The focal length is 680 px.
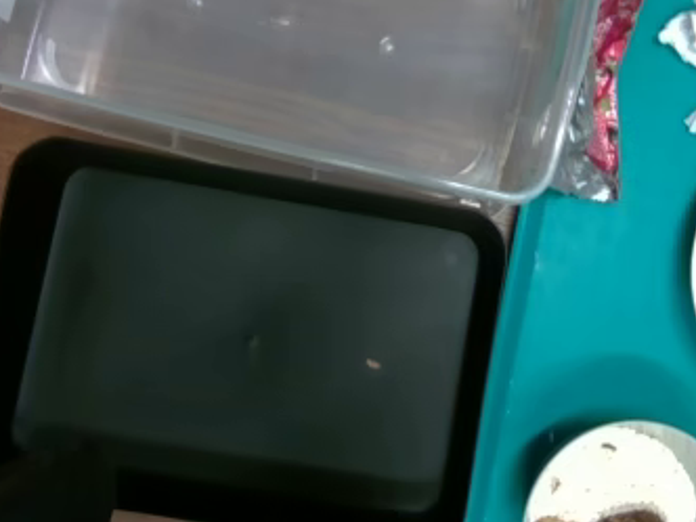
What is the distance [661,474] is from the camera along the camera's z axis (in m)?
0.378

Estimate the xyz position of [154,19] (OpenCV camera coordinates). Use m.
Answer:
(-0.115, -0.145, 0.421)

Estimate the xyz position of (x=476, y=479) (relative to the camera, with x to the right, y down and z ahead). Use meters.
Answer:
(0.075, 0.125, 0.391)

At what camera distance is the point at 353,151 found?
412 millimetres

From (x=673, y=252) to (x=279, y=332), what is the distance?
9.54 inches

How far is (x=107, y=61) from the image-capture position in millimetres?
422

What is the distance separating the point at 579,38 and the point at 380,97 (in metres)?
0.138

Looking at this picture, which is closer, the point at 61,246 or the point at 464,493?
the point at 464,493

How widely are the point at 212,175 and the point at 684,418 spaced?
12.43 inches

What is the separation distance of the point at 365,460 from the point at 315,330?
0.081 meters

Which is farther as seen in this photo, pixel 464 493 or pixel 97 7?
pixel 97 7

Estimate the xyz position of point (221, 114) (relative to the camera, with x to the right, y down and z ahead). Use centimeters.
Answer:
(-7.4, -8.8, 41.6)

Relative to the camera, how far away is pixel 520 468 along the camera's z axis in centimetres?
39.8

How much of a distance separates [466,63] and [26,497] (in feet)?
1.221

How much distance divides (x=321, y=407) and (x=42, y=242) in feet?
0.610

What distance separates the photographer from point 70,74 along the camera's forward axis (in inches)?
16.65

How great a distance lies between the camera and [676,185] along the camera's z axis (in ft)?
1.299

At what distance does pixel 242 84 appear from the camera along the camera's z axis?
0.416 meters

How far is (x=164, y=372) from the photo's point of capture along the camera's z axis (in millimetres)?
414

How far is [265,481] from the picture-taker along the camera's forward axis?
0.407 meters

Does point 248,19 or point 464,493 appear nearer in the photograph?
point 464,493
